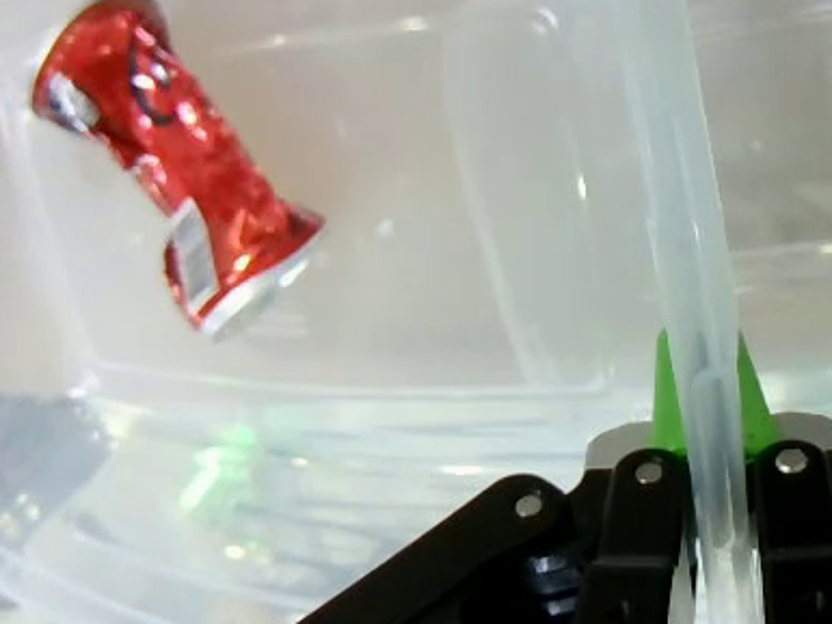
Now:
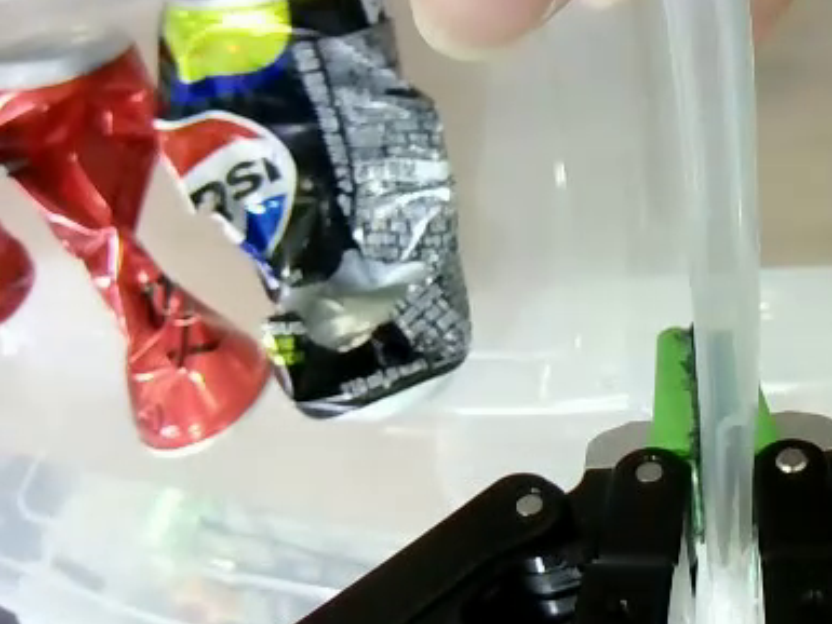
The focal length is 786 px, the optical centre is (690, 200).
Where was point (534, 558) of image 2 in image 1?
on the gripper
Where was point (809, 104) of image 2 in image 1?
out of view
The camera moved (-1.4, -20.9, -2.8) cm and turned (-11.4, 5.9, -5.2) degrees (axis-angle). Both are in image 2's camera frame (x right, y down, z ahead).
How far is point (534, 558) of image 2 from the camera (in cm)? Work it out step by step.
Same point in image 1: it moves with the camera, so can't triangulate
Depth ≈ 9.4 cm
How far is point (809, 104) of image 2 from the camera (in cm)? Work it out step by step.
Same point in image 1: out of view, so can't triangulate
Depth ≈ 31.8 cm
